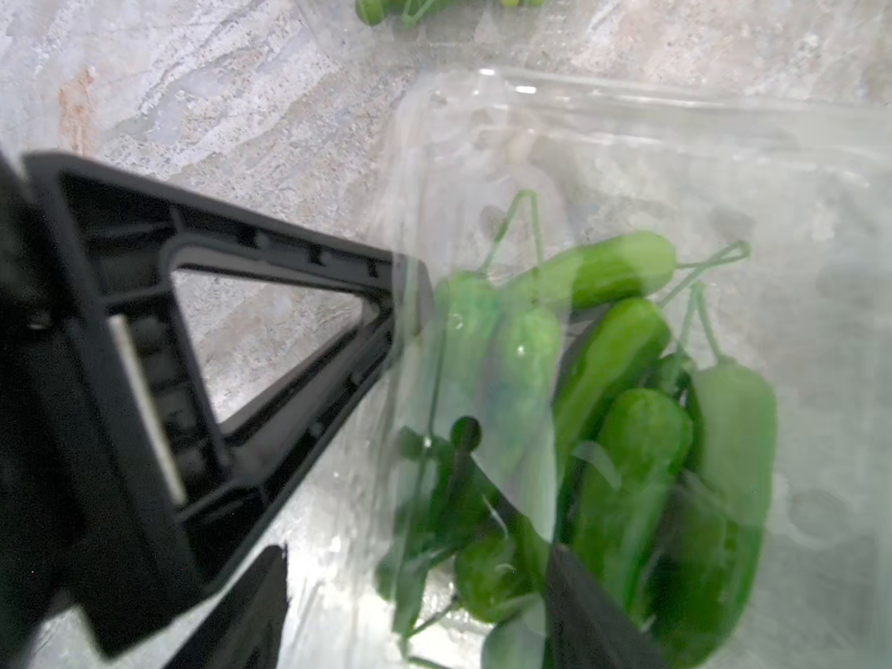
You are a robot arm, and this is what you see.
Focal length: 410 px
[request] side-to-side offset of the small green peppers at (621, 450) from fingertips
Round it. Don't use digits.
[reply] Right six centimetres
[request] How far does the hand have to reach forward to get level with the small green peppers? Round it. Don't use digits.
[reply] Three centimetres
